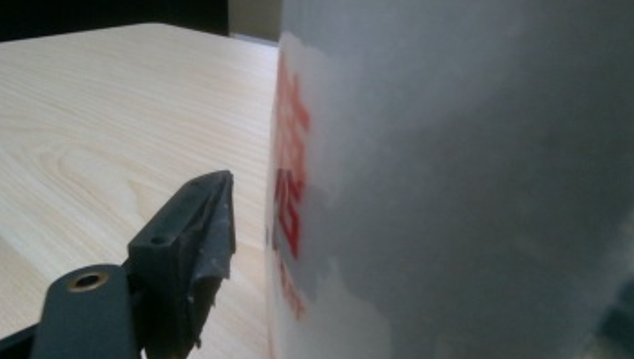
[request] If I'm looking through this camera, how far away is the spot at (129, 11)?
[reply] approx. 1149 millimeters
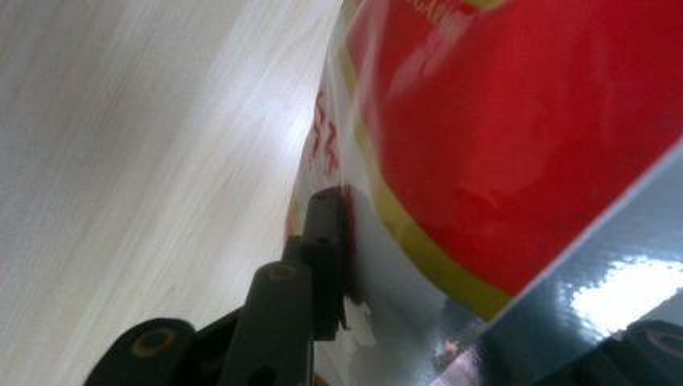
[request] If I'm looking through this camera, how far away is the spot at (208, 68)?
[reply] approx. 208 millimeters
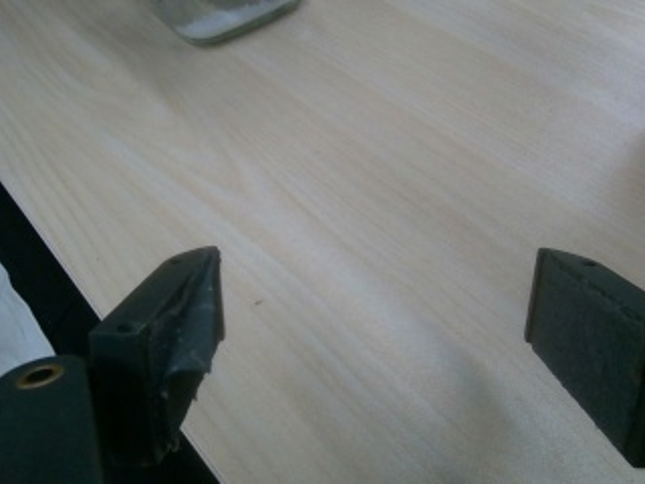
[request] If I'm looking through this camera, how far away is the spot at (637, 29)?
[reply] approx. 201 millimeters
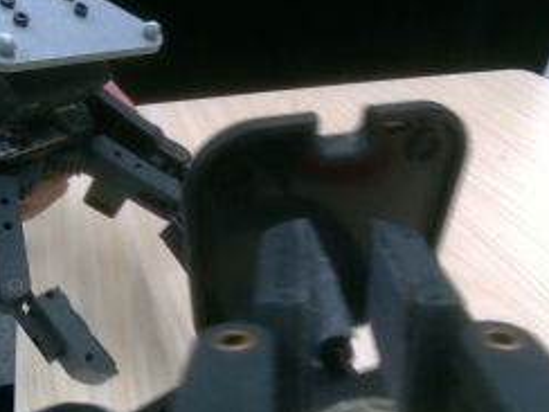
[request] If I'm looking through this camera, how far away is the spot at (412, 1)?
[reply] approx. 1096 millimeters
